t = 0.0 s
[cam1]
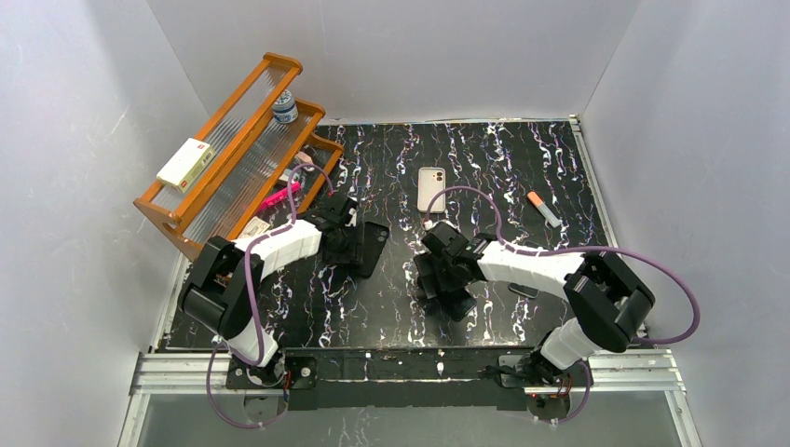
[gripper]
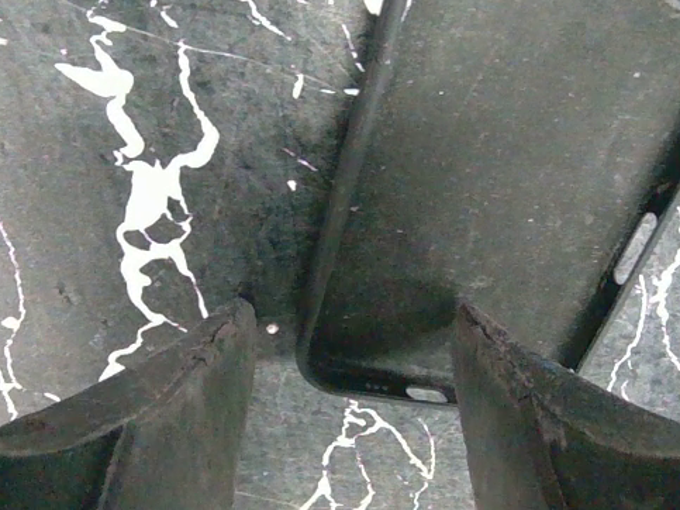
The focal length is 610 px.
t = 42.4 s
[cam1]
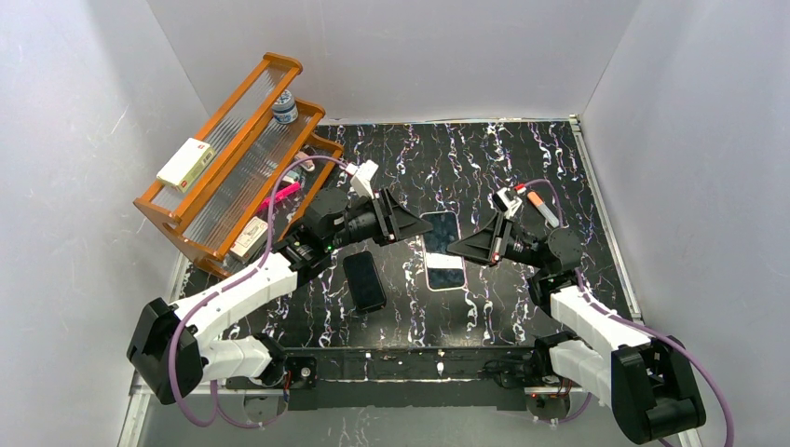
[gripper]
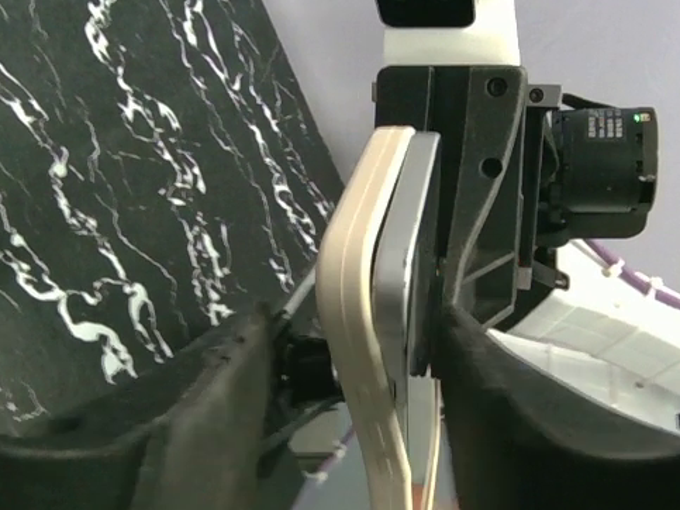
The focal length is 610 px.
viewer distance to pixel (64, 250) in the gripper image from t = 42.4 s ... 382 mm
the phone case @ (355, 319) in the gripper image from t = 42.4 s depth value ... 130 mm
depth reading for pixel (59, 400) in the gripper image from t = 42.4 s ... 363 mm
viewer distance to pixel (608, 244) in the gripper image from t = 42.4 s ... 681 mm
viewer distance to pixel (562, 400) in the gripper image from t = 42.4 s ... 85 mm
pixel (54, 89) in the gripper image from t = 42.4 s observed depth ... 394 mm
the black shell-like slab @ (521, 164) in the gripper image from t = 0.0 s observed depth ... 137 mm
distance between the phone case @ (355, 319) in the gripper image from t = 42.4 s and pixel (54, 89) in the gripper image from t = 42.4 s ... 345 mm
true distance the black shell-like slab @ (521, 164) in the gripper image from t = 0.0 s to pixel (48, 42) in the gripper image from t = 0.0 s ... 101 mm
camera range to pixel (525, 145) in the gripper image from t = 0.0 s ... 135 mm
